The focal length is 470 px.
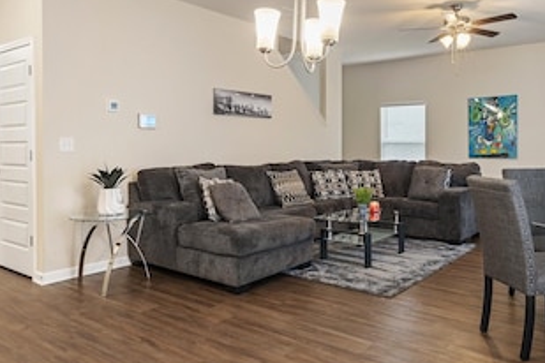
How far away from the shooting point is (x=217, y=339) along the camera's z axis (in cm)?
291

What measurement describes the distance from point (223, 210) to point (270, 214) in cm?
70

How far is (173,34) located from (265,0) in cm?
106

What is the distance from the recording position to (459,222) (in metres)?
5.37

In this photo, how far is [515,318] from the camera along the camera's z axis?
3.13 m

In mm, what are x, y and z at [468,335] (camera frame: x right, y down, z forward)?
(1188, 921, 2879)

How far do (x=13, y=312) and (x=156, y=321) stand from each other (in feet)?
3.46

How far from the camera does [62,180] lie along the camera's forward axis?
4.23 m

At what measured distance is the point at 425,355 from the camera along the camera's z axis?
8.67ft

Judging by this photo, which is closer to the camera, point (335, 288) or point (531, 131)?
point (335, 288)

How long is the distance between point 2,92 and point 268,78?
311 cm

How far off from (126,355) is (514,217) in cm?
224

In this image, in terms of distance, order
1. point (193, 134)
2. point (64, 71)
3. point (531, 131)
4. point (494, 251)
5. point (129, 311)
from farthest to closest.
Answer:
point (531, 131) → point (193, 134) → point (64, 71) → point (129, 311) → point (494, 251)

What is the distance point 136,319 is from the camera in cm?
326

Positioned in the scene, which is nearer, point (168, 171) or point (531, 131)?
point (168, 171)

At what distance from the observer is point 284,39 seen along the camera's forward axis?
7094mm

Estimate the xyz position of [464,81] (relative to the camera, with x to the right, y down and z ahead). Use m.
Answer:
(3.26, -1.70, 7.72)

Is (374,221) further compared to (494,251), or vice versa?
(374,221)

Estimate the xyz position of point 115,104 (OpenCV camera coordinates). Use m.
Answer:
(-1.48, -0.75, 4.55)

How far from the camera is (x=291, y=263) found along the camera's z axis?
4.16 m

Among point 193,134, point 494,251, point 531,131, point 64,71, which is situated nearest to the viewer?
point 494,251

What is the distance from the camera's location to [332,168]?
21.1ft

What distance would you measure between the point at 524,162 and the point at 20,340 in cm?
702
